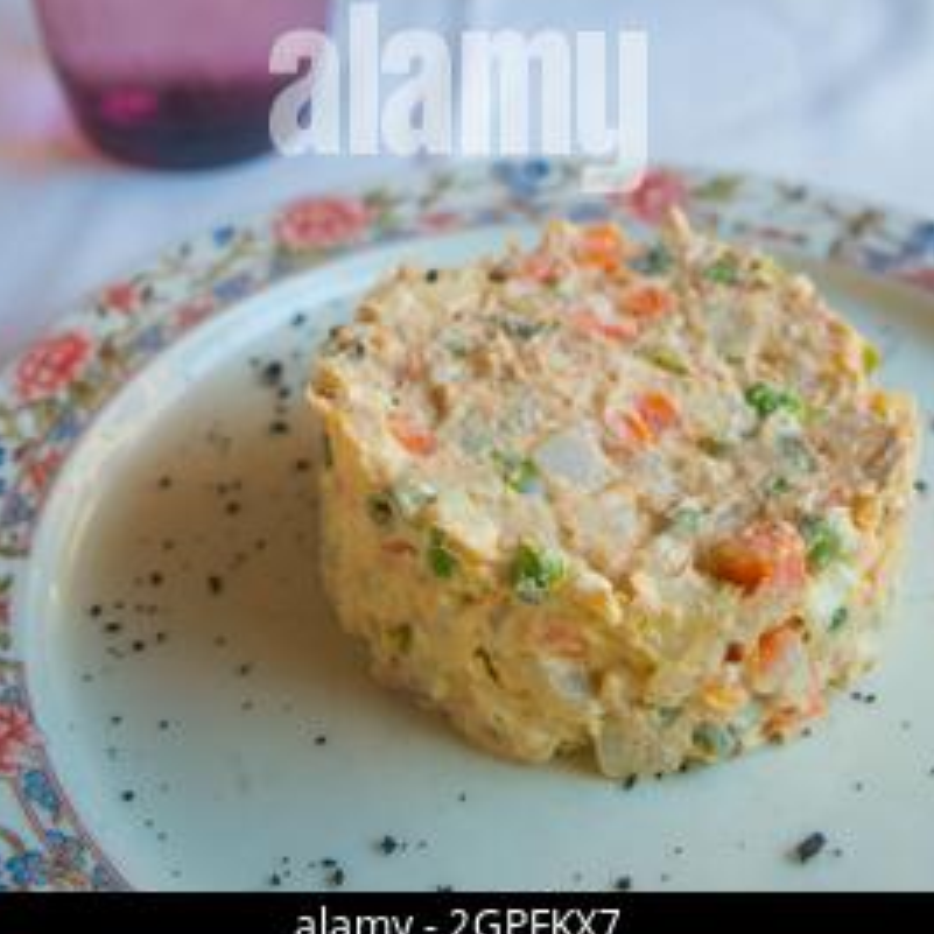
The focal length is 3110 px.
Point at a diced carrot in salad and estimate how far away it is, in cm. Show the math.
Pixel: (760, 557)
Edge pixels: (708, 561), (802, 557)
Size in pixels = √((802 − 708)² + (561 − 557)²) = 94 px
Physical size ≈ 1.7 cm
Distance from the camera = focal length × physical size / size in pixels = 3110 × 1.7 / 94 = 56.2 cm
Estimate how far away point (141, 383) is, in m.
0.64
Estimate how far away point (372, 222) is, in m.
0.69
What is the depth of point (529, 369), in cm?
60.2
